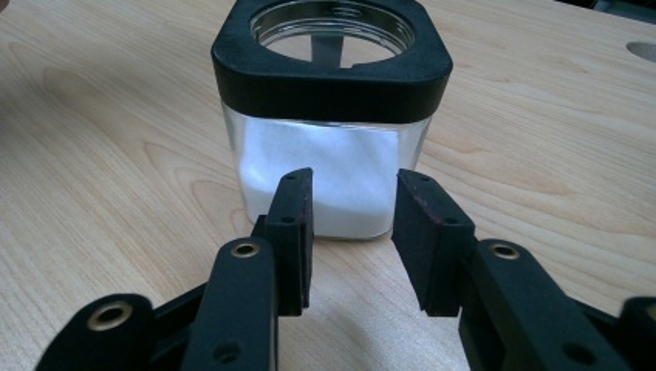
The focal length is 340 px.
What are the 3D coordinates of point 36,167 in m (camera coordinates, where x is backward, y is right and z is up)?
(-0.175, -0.152, 0.009)

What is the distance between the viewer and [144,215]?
0.157m

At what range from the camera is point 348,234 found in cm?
14.5

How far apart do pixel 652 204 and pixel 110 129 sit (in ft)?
1.000

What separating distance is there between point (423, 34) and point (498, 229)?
0.100 meters

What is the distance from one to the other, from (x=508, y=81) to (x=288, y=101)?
23.2 cm

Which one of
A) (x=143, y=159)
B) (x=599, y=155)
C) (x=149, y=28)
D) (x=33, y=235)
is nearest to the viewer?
(x=33, y=235)

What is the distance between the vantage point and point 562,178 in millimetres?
187

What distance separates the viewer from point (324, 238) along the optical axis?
152 millimetres

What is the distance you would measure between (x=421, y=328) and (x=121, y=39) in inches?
12.36

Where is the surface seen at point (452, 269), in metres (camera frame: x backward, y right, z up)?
(-0.077, 0.029, -0.019)

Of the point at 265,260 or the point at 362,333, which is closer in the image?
the point at 265,260

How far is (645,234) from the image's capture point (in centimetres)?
16.3

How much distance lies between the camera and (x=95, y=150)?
7.30 inches

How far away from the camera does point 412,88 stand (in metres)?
0.093

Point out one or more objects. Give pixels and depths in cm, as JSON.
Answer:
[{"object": "jar", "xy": [325, 76], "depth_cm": 9.1}]

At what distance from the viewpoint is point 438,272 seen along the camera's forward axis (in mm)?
78

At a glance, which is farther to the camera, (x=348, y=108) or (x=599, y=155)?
(x=599, y=155)
